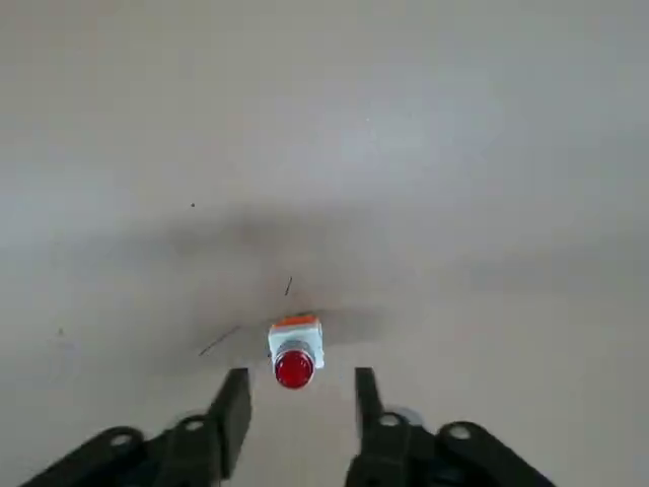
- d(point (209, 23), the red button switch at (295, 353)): 25.4 cm.
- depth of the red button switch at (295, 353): 25.6 cm.
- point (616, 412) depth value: 35.0 cm.
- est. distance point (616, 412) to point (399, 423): 35.9 cm.
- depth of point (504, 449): 9.4 cm.
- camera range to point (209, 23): 29.9 cm.
